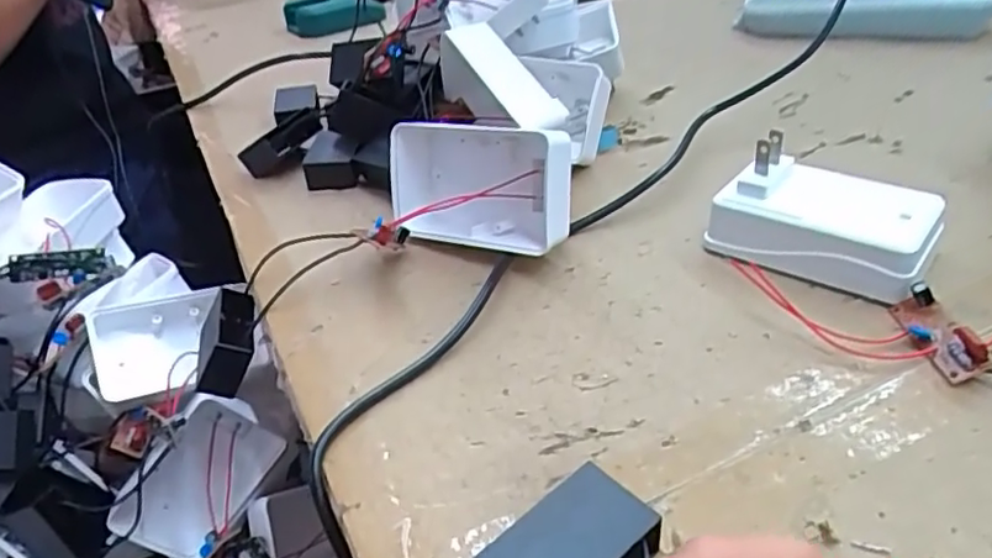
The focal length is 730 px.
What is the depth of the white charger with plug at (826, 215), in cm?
32.2
